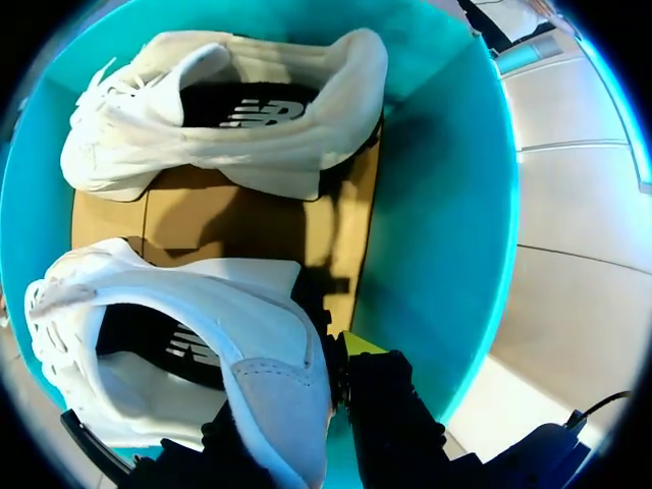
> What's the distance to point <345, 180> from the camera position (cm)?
18.1 centimeters
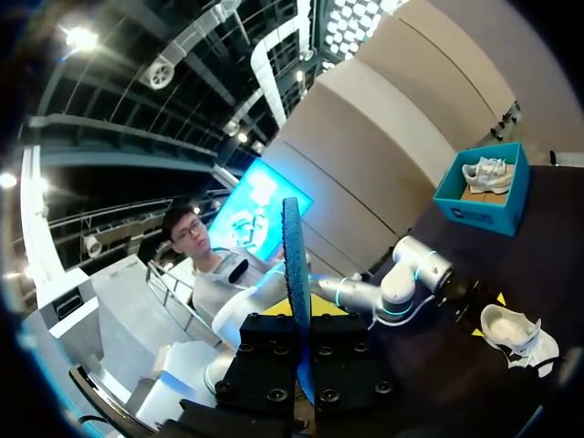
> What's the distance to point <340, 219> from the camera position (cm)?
201.3 centimeters
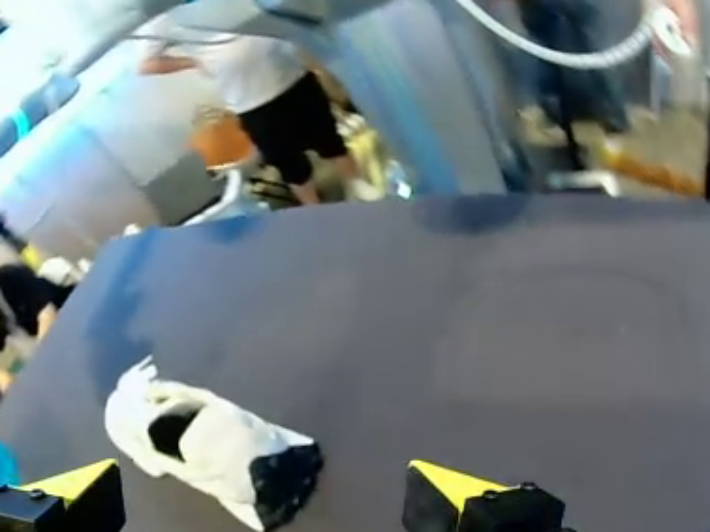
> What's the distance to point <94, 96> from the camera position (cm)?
154.4 centimeters
